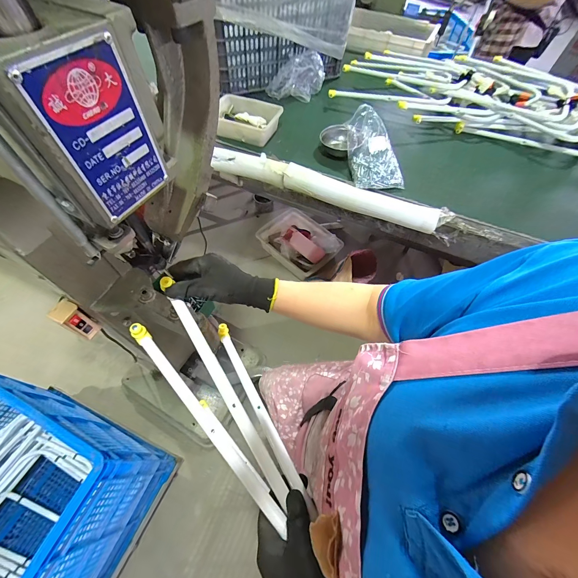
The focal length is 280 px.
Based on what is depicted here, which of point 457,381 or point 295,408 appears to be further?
point 295,408

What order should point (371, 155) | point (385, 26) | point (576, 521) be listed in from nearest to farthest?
point (576, 521), point (371, 155), point (385, 26)

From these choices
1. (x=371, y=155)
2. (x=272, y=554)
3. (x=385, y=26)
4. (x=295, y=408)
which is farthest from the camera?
(x=385, y=26)

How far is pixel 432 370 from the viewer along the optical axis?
0.213 meters

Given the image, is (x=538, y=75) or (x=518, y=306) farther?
(x=538, y=75)

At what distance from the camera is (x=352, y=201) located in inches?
33.68

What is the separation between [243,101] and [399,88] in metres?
0.742

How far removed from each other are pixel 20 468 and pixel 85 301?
37.99 inches

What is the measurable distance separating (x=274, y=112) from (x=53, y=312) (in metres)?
0.938

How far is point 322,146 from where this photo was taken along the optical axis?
0.976m

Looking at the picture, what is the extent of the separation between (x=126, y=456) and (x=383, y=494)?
2.953ft

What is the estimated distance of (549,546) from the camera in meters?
0.135

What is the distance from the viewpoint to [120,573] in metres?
0.981

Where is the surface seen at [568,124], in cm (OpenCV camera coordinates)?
(105.8, -62.2, 104.1)

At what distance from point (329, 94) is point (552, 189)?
889mm

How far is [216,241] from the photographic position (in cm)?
179.1

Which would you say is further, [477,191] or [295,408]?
[477,191]

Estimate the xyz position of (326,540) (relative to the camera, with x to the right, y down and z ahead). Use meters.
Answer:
(0.031, 0.209, 0.229)

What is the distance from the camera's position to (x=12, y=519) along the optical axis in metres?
1.007

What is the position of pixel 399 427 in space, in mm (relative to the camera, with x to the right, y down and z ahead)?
(80, 100, 199)

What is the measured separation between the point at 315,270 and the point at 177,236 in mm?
1368

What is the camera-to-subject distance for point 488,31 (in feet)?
5.514

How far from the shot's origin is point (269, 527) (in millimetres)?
304
